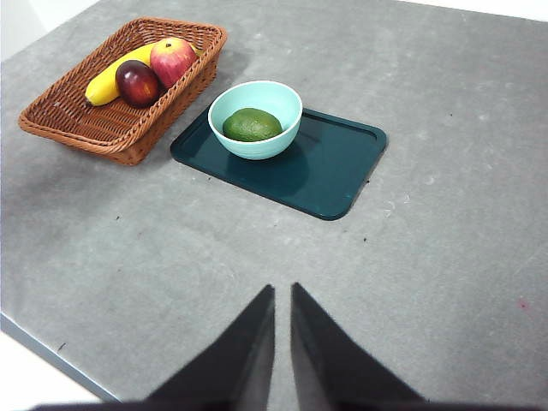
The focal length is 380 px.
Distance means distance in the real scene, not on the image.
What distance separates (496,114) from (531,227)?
18.5cm

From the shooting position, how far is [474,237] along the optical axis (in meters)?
0.415

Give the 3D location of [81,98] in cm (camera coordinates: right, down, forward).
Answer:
(-30.3, -16.1, 59.0)

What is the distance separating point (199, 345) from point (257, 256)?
0.109 meters

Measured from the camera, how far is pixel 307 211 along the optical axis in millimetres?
454

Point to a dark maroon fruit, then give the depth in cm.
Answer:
[138, 83], 55.9 cm

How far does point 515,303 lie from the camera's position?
36.8 cm

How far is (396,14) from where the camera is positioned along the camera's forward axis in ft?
2.327

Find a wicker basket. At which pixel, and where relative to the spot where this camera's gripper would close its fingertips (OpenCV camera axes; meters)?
(81, 120), offset (-0.303, -0.157, 0.466)

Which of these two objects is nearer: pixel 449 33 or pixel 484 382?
pixel 484 382

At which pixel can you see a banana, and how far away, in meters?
[110,79], 0.582 meters

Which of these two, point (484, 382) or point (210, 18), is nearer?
point (484, 382)

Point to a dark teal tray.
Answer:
(330,167)

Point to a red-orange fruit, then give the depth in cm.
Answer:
(172, 60), 56.0 cm

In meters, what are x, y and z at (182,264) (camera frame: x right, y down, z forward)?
(-0.109, 0.067, 0.431)

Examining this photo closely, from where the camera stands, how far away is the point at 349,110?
56.2 centimetres

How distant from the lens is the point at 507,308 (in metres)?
0.366

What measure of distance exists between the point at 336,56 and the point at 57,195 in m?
0.474

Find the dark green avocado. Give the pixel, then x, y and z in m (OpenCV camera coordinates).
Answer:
(253,126), at (-0.035, -0.097, 0.481)

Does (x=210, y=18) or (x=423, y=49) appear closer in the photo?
(x=423, y=49)

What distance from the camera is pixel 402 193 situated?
0.462 meters

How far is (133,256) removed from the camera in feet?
1.455

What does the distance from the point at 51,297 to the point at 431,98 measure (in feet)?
1.808
